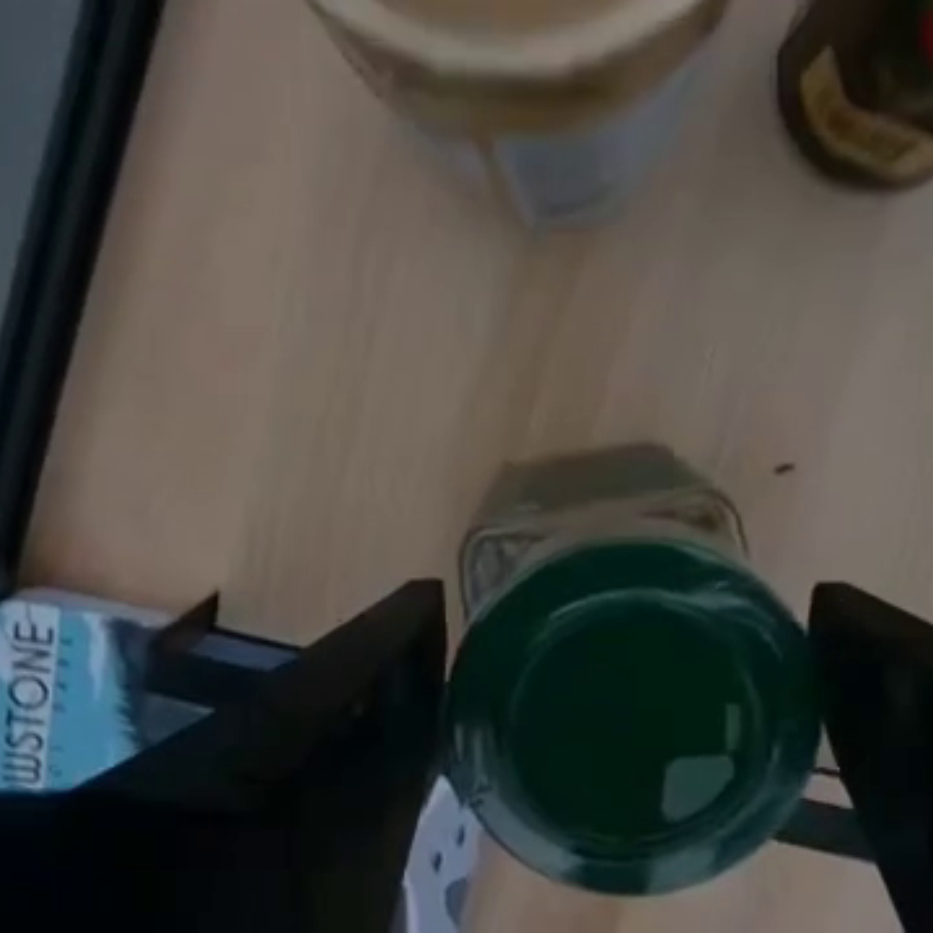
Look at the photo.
If the amber label at pixel (864, 138) slid into the dark green lid at pixel (592, 742), which way would the dark green lid at pixel (592, 742) get knocked from the camera's view, left or right?
Left.

Would the amber label at pixel (864, 138) get closer to the centre if the camera's view shifted right?
Yes.

If the gripper traveled in a straight line from the camera to each object, which trip would be shorter, the dark green lid at pixel (592, 742) or the amber label at pixel (864, 138)?
The dark green lid.

Suppose a depth sensor's output is colored so far things are bright and near things are dark. Which of the dark green lid at pixel (592, 742) or the amber label at pixel (864, 138) shows up darker?
The dark green lid.

